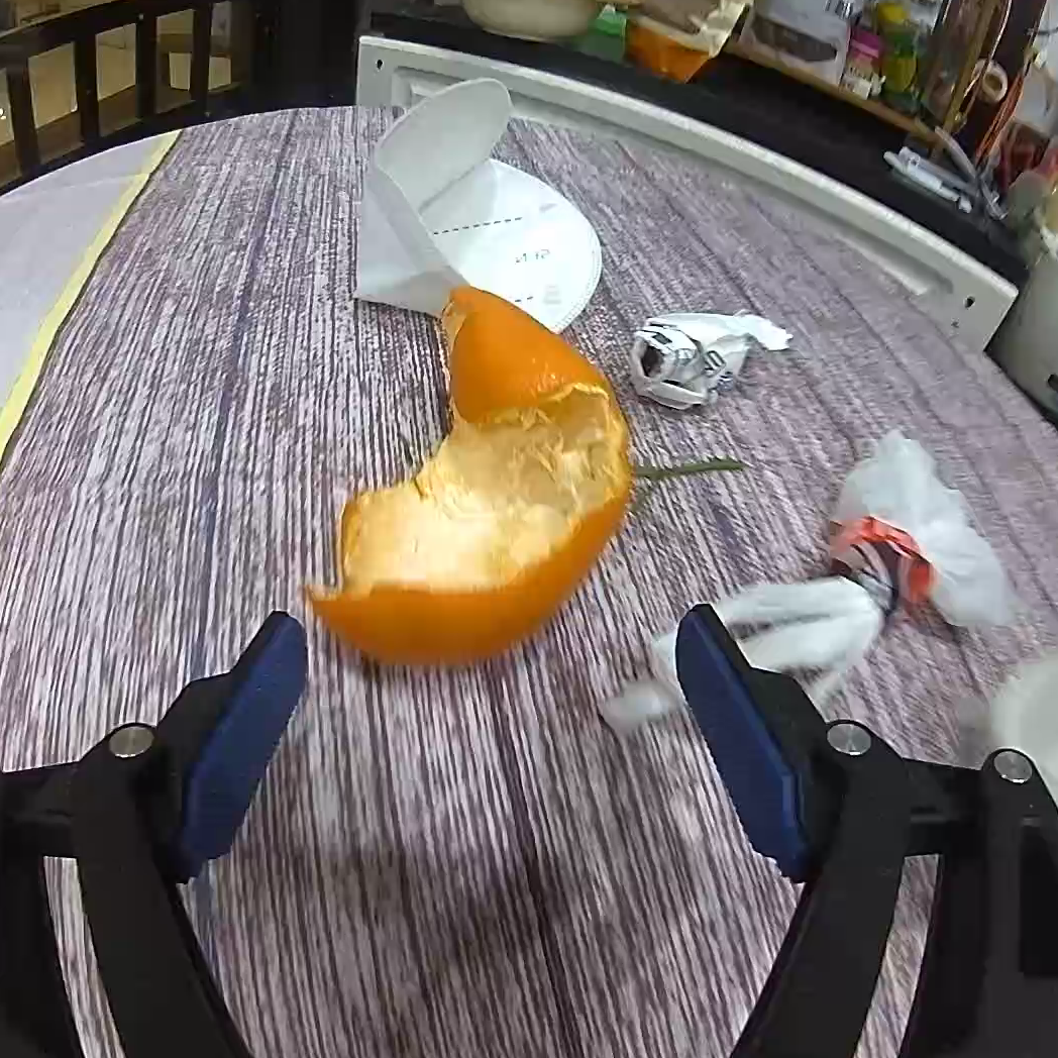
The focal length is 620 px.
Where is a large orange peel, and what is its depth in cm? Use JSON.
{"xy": [459, 558], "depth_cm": 13.0}
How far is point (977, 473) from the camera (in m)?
0.237
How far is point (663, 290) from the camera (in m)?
0.289
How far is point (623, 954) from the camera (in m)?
0.105
